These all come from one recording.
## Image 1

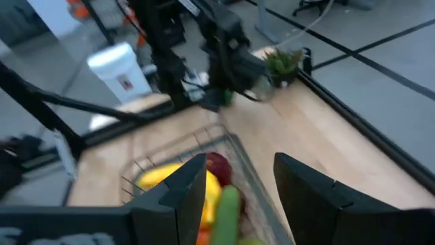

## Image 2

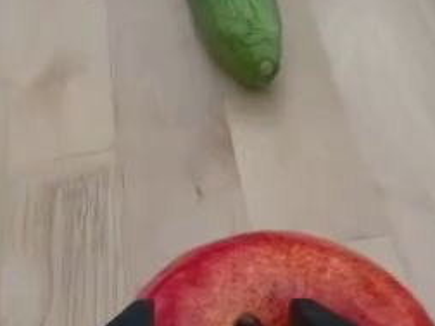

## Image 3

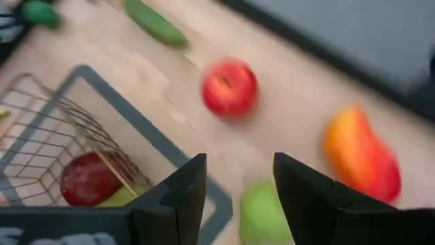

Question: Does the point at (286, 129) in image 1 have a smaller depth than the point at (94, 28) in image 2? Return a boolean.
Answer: false

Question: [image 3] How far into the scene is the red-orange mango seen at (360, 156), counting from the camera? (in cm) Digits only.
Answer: 23.9

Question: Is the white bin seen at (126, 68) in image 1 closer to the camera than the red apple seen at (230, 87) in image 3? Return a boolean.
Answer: false

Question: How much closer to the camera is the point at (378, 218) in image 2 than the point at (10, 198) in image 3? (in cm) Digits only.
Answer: 21.1

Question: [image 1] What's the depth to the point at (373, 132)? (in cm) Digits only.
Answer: 44.7

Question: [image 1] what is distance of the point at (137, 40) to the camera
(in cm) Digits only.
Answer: 262.0

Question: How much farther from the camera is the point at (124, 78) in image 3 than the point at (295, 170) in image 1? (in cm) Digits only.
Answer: 32.4

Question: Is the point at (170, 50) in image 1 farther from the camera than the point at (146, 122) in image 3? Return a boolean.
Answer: true

